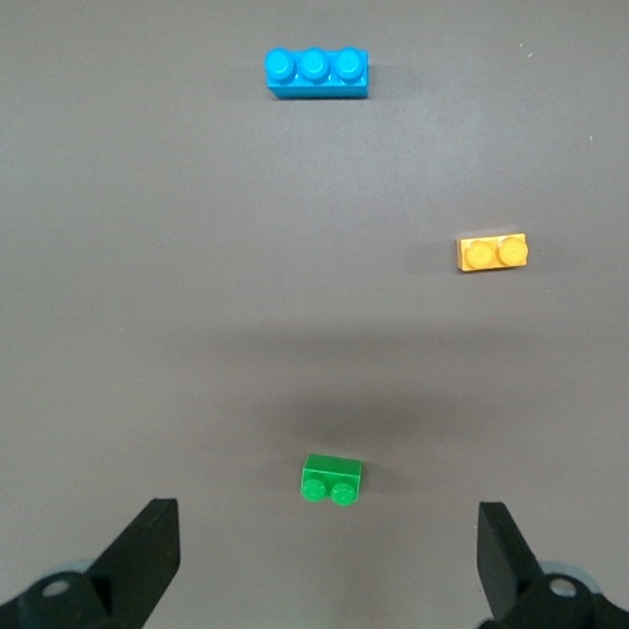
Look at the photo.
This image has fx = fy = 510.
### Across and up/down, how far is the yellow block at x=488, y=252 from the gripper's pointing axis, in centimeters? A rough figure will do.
To line the gripper up with the yellow block at x=488, y=252 in its own frame, it should move 13 cm right and 10 cm up.

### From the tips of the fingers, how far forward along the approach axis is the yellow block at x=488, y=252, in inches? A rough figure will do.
Measured along the approach axis, the fingertips are short of the yellow block at x=488, y=252 by 13 in.

